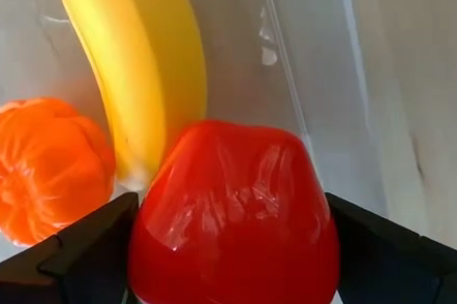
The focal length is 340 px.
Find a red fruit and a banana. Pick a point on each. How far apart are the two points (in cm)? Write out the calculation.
Red fruit: at (234, 252), depth ~ 7.3 cm
Banana: at (125, 0), depth ~ 8.0 cm
Difference across the image ~ 6.3 cm
Depth difference = 8.0 - 7.3 = 0.7 cm
Straight-line distance = sqrt(difference across the image**2 + depth difference**2) = sqrt(6.3**2 + 0.7**2) = 6.3 cm
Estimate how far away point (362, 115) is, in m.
0.131
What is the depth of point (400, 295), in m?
0.068
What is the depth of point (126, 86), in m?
0.088
